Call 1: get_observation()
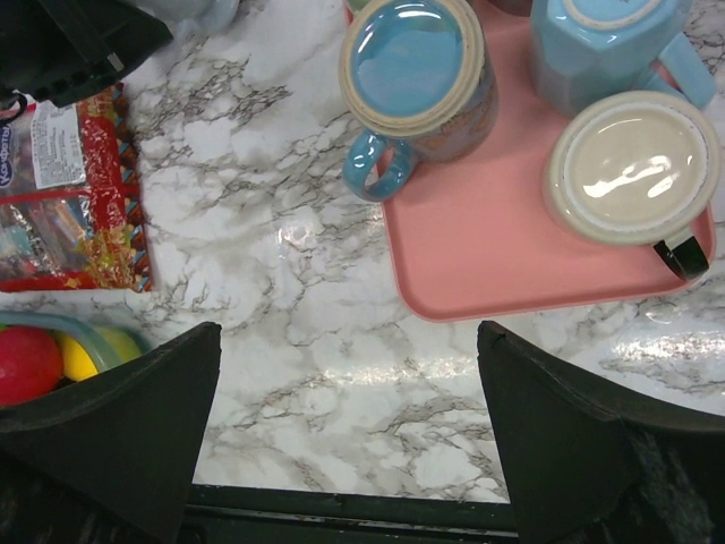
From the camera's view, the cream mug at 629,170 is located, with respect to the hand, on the right.
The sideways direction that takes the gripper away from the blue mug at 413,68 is left.
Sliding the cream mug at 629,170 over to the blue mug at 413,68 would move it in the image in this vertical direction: up.
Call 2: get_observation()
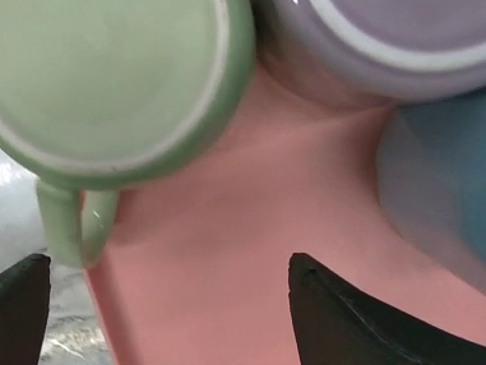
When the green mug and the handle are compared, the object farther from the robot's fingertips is the green mug.
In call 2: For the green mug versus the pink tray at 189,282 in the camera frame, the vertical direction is up.
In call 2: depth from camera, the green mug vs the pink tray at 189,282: closer
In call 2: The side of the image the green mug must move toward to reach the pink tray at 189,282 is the right.
